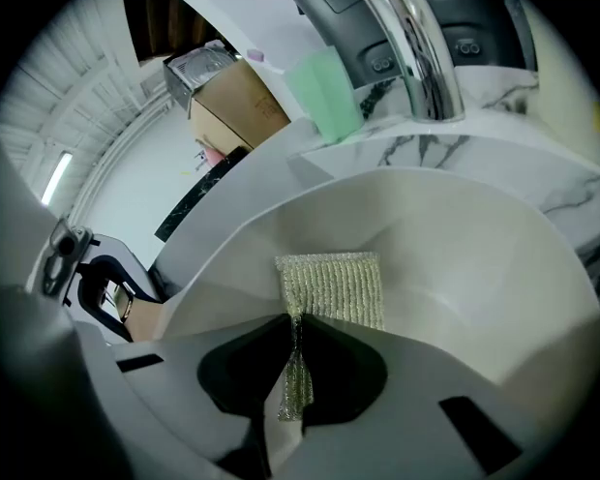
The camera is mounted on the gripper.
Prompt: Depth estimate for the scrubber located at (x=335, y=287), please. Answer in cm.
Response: Depth: 11.2 centimeters.

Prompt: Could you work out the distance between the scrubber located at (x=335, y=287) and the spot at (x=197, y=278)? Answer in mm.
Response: That's roughly 110 millimeters.

